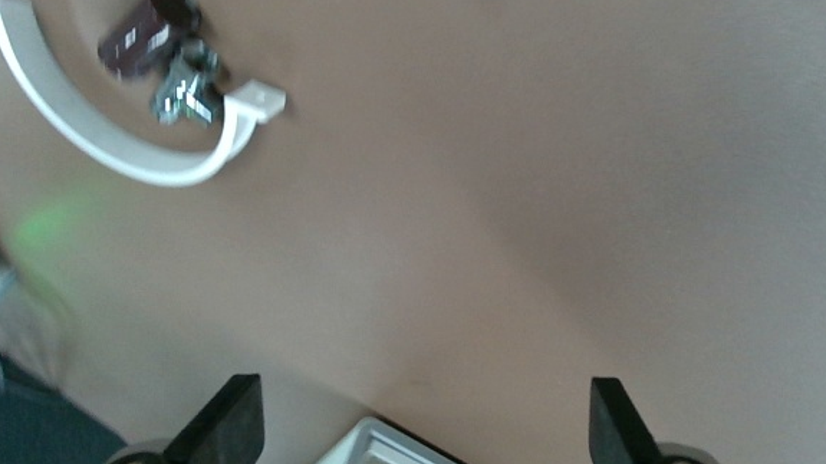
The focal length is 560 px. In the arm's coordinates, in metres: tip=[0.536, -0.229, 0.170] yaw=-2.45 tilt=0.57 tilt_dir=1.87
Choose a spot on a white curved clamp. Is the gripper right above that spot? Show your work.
White curved clamp: at (253, 104)
Where the gripper would land: (518, 129)
Offset right in the image ~ -0.149 m
Offset up in the image ~ 0.009 m
Image right, in the arm's axes = (cos(yaw), sin(yaw)) = (cos(-2.45), sin(-2.45)) = (-0.770, -0.638)
Image up, in the arm's axes = (-sin(yaw), cos(yaw)) = (0.638, -0.770)
Move = offset right * image right + offset up * image up = -0.149 * (-0.770, -0.638) + 0.009 * (0.638, -0.770) = (0.120, 0.088) m
Target = tip + move = (0.536, -0.229) + (0.120, 0.088) = (0.656, -0.141) m
Distance to move = sqrt(0.120**2 + 0.088**2) = 0.149 m
Lined up (within 0.02 m)? 0.149 >= 0.02, so no
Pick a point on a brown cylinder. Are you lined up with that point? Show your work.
Brown cylinder: at (164, 17)
Where the gripper would land: (518, 129)
Offset right in the image ~ -0.187 m
Offset up in the image ~ 0.056 m
Image right, in the arm's axes = (cos(yaw), sin(yaw)) = (cos(-2.45), sin(-2.45)) = (-0.770, -0.638)
Image up, in the arm's axes = (-sin(yaw), cos(yaw)) = (0.638, -0.770)
Move = offset right * image right + offset up * image up = -0.187 * (-0.770, -0.638) + 0.056 * (0.638, -0.770) = (0.180, 0.076) m
Target = tip + move = (0.536, -0.229) + (0.180, 0.076) = (0.716, -0.153) m
Distance to move = sqrt(0.180**2 + 0.076**2) = 0.195 m
Lined up (within 0.02 m)? 0.195 >= 0.02, so no
